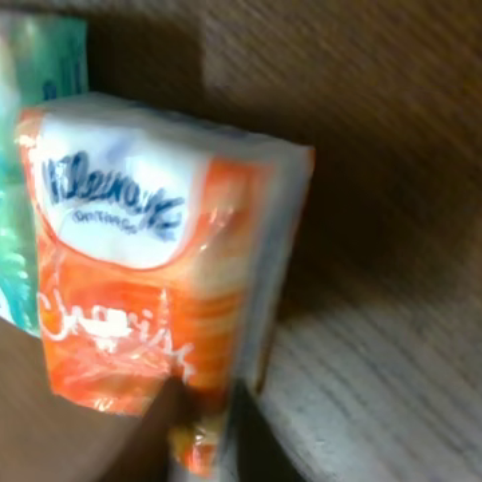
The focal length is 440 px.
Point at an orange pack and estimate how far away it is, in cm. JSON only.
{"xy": [169, 193], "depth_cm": 7.2}
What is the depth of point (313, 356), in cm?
10.7
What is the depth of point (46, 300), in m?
0.09
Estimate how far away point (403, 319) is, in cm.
9.3
